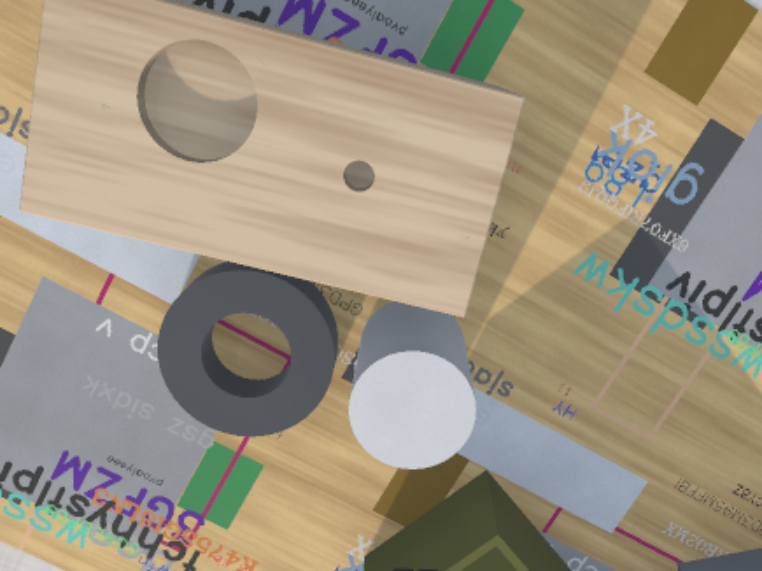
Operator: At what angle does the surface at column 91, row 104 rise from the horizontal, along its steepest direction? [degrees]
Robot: 0
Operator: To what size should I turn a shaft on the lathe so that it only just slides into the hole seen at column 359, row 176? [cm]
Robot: 0.9
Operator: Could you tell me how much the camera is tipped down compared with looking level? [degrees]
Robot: 76
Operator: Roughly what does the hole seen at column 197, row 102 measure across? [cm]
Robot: 3.2
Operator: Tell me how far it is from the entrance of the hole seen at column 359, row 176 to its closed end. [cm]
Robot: 0.8
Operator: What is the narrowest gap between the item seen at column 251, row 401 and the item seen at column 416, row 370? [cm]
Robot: 0.8
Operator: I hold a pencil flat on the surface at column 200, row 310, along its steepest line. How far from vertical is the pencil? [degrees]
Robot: 90
